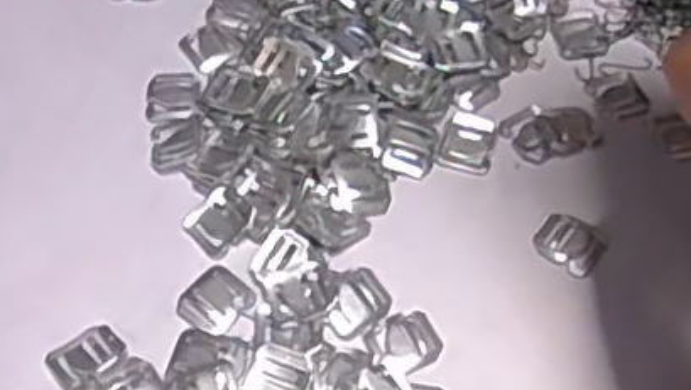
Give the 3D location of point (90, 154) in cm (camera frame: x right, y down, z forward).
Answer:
(-14.3, -2.3, 55.5)

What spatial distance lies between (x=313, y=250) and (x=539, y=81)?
0.602 feet

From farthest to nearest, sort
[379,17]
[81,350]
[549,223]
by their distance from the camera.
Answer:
[379,17], [549,223], [81,350]

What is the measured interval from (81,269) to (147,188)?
2.31 inches

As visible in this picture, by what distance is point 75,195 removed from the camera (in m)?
0.541

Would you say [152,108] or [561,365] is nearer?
[561,365]

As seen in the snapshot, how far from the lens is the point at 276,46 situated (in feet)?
1.901

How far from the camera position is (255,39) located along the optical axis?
594 mm

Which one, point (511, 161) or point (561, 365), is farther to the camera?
point (511, 161)

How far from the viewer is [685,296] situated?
1.695 feet

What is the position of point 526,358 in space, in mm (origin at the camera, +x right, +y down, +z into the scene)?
(90, 82, 499)

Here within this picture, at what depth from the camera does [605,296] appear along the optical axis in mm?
521

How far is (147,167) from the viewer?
0.551 metres

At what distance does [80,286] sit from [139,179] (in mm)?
70

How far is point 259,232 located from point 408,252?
8.0cm

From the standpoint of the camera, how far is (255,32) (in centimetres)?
59.7

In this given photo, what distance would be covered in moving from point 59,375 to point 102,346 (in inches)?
0.95

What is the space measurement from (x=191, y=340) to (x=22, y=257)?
0.342 ft

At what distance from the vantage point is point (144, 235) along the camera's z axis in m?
0.526

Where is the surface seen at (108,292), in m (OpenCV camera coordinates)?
(-0.121, 0.050, 0.507)

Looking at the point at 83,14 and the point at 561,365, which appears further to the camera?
the point at 83,14

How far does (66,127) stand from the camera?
565 mm

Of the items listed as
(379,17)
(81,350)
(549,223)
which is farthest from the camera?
(379,17)
